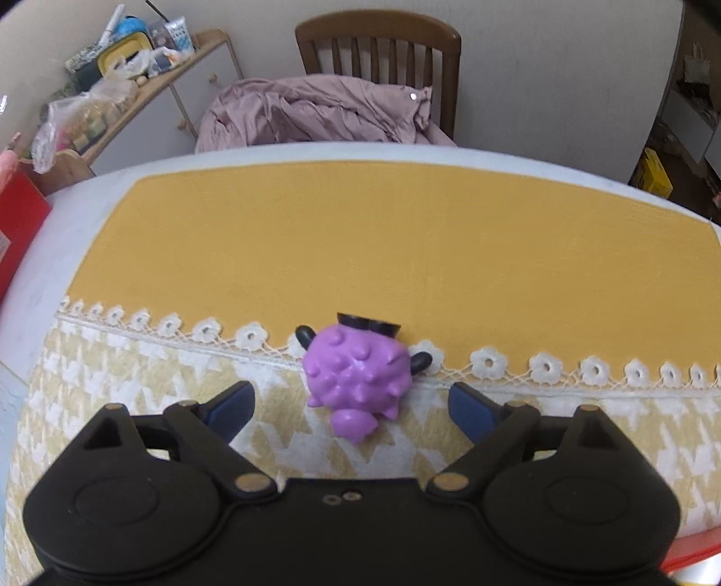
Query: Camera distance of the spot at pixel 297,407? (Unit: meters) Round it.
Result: 0.18
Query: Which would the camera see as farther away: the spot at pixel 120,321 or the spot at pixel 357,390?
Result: spot at pixel 120,321
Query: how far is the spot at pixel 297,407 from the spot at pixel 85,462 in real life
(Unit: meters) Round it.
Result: 0.13
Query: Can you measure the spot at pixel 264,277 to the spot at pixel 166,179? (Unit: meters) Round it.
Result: 0.21
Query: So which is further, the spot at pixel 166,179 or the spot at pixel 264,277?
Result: spot at pixel 166,179
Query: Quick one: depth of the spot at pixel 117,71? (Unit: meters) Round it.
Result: 0.46
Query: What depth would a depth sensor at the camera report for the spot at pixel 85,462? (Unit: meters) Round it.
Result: 0.05
